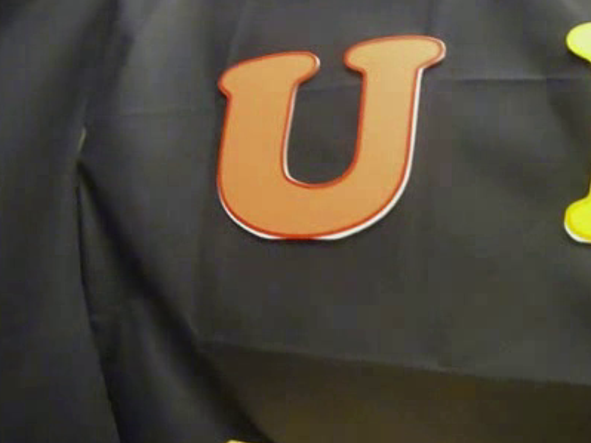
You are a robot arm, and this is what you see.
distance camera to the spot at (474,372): 450 mm
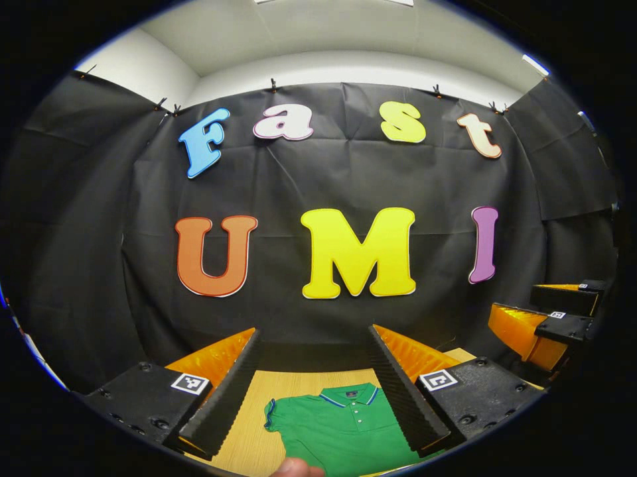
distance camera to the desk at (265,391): 470 mm
